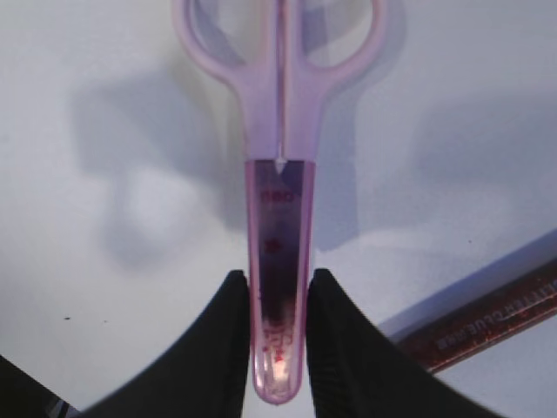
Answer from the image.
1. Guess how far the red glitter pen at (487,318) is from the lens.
The camera is separated from the red glitter pen at (487,318) by 14.7cm.
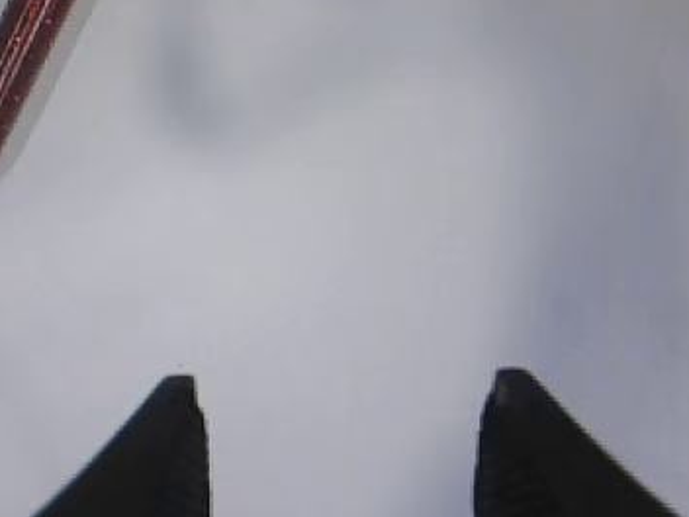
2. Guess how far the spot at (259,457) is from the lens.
The camera is separated from the spot at (259,457) by 30.0cm.
